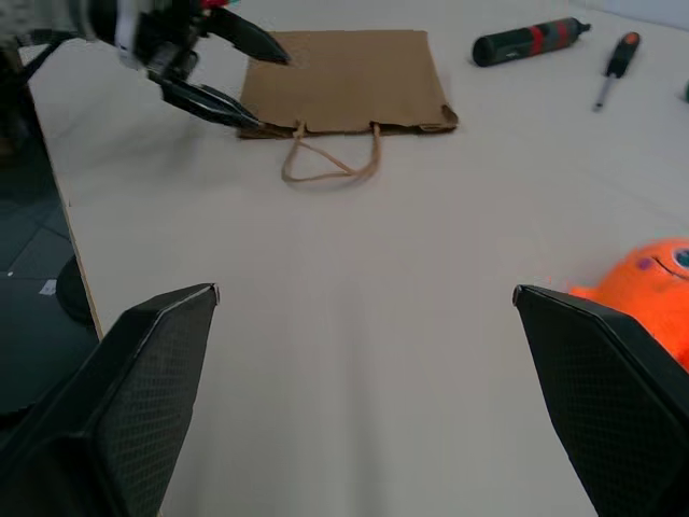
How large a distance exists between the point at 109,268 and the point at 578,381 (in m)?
0.312

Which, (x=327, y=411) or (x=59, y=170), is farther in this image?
(x=59, y=170)

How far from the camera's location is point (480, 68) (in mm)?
514

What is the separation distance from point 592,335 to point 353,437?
0.560 feet

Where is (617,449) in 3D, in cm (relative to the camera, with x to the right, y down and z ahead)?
(4.3, 3.0, 6.5)

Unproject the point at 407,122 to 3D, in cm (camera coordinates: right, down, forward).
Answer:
(6.5, -12.8, 40.6)

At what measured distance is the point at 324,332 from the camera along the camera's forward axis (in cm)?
26.2

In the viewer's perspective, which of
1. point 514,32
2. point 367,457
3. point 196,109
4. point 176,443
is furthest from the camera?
point 514,32

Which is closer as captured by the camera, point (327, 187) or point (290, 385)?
point (290, 385)

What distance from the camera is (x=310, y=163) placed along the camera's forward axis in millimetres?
377

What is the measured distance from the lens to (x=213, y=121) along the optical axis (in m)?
0.324

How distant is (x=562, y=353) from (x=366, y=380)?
169 mm

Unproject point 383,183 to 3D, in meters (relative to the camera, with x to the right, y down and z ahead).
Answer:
(0.038, -0.062, 0.359)

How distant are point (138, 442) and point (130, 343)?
0.015m

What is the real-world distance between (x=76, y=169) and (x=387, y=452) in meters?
0.364

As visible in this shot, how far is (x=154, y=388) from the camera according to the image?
0.221 feet

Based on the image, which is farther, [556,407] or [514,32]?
[514,32]

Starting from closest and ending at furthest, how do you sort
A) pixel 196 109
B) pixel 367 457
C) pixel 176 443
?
pixel 176 443 → pixel 367 457 → pixel 196 109

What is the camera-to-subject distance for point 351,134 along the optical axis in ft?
1.329

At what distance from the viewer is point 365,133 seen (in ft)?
1.334

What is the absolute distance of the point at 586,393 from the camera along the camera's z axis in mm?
73

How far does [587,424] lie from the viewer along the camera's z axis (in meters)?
0.072
